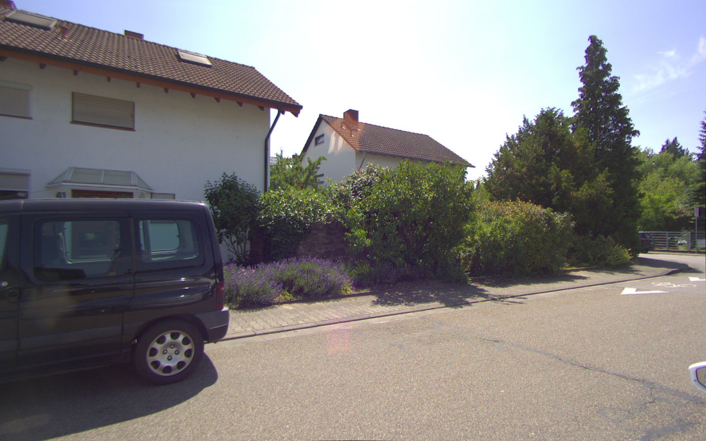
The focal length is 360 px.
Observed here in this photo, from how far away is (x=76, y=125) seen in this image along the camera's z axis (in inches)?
395

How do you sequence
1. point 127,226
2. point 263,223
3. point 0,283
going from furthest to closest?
point 263,223 → point 127,226 → point 0,283

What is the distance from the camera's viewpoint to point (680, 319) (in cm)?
610

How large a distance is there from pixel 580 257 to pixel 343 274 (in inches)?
463

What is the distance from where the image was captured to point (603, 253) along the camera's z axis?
14.7m

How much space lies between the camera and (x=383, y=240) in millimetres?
9698

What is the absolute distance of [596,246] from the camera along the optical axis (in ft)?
49.2

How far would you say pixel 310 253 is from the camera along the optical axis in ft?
32.2

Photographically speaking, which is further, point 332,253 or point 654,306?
point 332,253

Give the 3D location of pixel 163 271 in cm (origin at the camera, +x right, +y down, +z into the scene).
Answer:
(-186, 45, 352)

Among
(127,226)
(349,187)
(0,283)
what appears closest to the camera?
(0,283)

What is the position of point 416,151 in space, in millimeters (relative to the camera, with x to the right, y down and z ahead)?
(3843, -4416, 23065)

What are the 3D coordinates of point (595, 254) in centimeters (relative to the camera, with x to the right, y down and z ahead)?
(988, 123, 1489)

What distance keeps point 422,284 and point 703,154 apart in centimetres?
3829

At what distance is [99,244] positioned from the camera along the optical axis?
10.8 feet

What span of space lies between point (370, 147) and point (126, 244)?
59.6 ft

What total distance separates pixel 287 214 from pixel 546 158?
47.2ft

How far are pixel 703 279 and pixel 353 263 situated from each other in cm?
1062

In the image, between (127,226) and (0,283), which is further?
(127,226)

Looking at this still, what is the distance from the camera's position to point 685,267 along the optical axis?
14.7 meters

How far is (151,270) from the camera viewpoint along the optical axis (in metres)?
3.48

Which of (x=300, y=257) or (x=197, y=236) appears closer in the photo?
(x=197, y=236)

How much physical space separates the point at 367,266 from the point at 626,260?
45.0 feet
